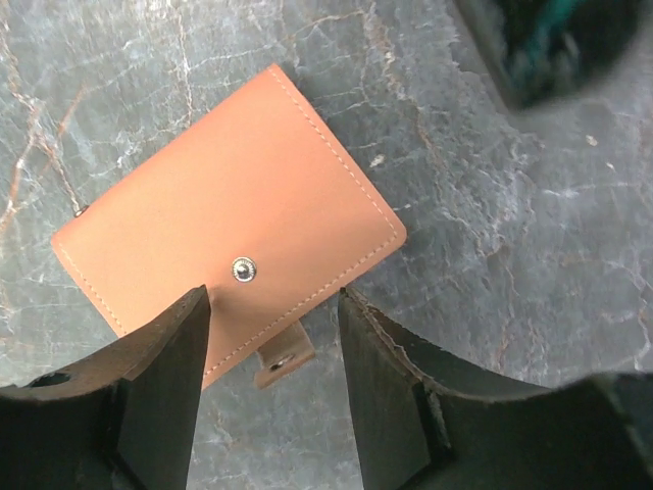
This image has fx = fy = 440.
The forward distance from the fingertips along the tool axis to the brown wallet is 19 millimetres.
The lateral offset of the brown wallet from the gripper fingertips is 7 millimetres to the left.
